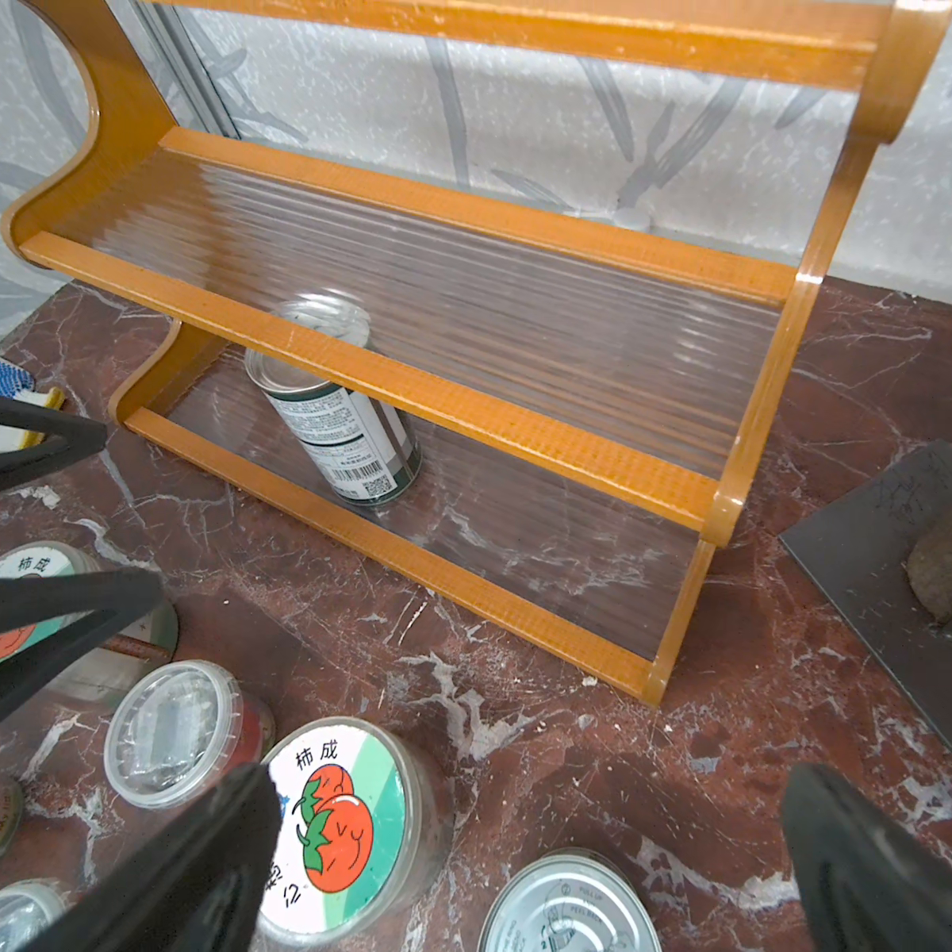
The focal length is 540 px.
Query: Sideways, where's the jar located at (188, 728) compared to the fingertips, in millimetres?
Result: left 189 mm
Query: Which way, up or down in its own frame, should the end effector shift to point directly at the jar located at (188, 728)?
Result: down
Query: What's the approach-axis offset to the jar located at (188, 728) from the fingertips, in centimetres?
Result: 14.2 cm
